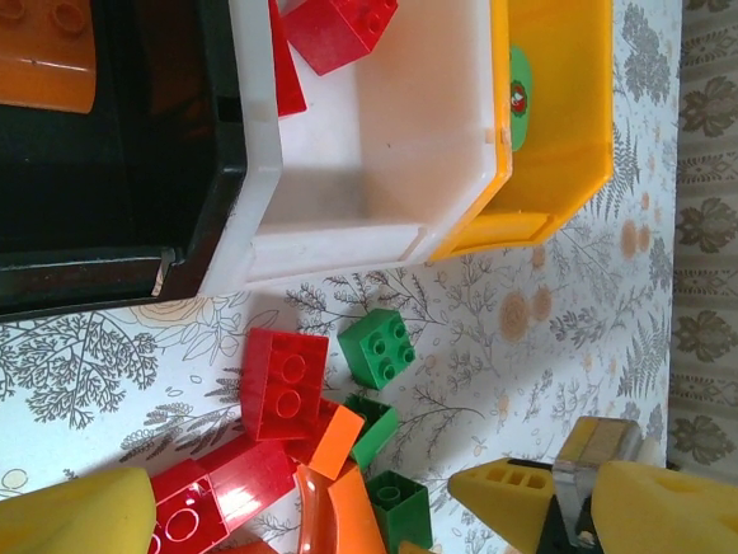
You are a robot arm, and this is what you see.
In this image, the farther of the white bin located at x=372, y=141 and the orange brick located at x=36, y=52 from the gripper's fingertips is the white bin.
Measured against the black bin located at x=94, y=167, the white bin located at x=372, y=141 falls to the right in the image.
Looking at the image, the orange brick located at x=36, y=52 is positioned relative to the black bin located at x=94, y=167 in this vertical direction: up.
